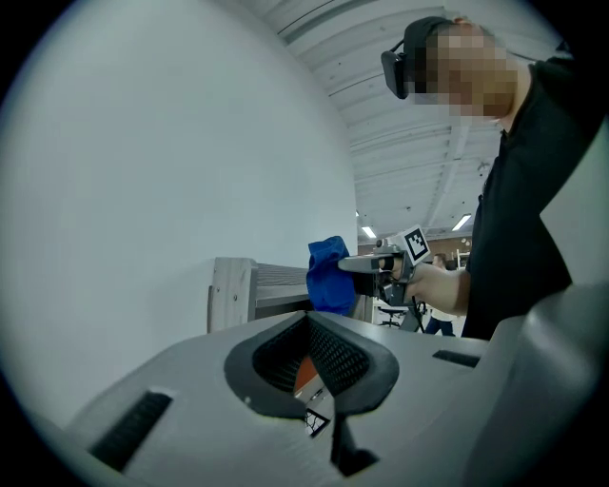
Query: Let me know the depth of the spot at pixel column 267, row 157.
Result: 15.4 inches
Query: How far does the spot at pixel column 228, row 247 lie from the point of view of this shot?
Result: 11.3 inches
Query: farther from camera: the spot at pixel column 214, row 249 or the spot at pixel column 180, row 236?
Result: the spot at pixel column 214, row 249
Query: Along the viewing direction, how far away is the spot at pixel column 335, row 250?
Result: 9.5 inches
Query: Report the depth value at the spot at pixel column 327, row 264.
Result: 9.8 inches
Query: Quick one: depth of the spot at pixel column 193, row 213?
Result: 9.0 inches
